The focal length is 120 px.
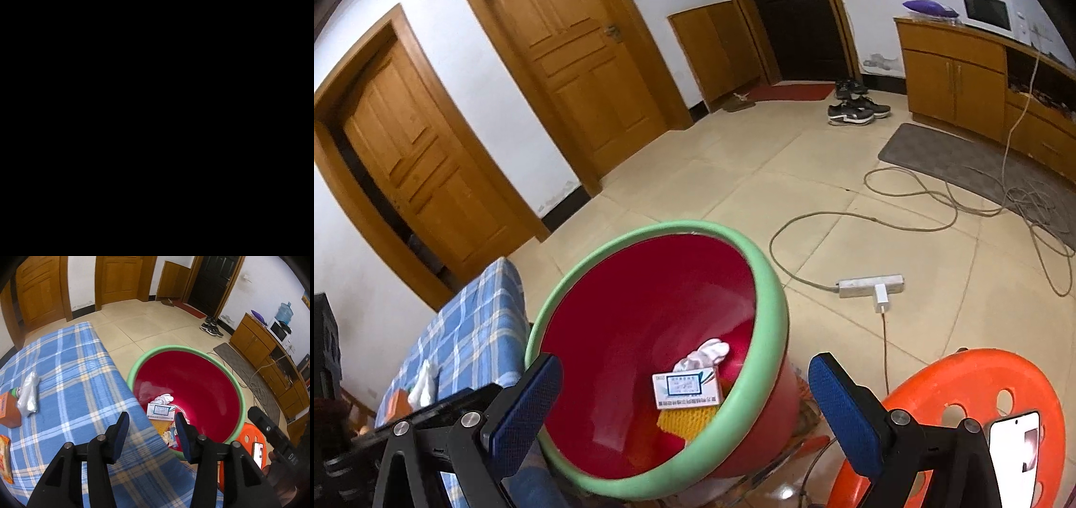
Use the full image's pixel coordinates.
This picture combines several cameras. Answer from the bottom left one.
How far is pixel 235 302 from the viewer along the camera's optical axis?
1.334 metres

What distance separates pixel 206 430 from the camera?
0.298m

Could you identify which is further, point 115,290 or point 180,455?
point 115,290

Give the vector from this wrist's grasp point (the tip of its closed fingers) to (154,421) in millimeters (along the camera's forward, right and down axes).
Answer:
(237, 2, 85)

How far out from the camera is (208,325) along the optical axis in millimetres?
1467

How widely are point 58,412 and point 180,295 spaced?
9.395 feet

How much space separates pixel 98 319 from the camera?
1244mm

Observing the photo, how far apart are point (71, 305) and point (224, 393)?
1.808m

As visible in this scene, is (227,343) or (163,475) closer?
(163,475)

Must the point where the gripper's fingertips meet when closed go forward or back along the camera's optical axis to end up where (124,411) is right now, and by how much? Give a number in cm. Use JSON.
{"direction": "forward", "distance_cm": 2.0}

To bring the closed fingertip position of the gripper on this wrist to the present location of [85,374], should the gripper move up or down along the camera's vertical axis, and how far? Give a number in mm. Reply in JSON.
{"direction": "up", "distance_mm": 50}

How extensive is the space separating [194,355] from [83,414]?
0.266 metres

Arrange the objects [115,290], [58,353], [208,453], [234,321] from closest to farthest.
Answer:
1. [208,453]
2. [58,353]
3. [115,290]
4. [234,321]

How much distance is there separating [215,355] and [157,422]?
119.9cm

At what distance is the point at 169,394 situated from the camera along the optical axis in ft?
1.420

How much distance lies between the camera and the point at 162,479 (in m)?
0.109

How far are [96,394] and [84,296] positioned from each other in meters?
1.699

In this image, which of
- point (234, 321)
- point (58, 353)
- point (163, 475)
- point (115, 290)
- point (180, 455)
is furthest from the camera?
point (234, 321)

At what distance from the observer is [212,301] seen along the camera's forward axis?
5.735ft

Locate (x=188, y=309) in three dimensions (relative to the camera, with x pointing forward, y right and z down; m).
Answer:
(1.931, 0.671, -1.447)

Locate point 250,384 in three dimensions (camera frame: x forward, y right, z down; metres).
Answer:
(1.086, 1.157, -0.005)

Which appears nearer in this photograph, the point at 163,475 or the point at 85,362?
the point at 163,475

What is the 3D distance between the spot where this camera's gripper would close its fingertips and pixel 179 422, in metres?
0.037

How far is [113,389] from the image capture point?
0.165 metres

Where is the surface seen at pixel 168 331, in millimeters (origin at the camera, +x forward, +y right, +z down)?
(1293, 172, -622)

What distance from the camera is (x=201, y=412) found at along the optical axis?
364 mm

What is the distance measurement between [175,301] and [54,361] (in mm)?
2659
